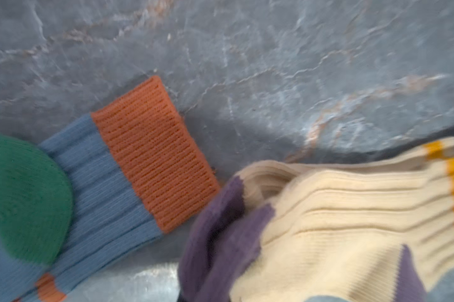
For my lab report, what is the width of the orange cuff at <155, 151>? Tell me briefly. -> About 4.0 centimetres, judging by the image.
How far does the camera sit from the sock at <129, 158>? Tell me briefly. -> 11.4 centimetres from the camera.
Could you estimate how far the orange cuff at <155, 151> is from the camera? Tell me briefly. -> Maybe 11.6 centimetres.
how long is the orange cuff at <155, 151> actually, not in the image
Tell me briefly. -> Maybe 7.0 centimetres.
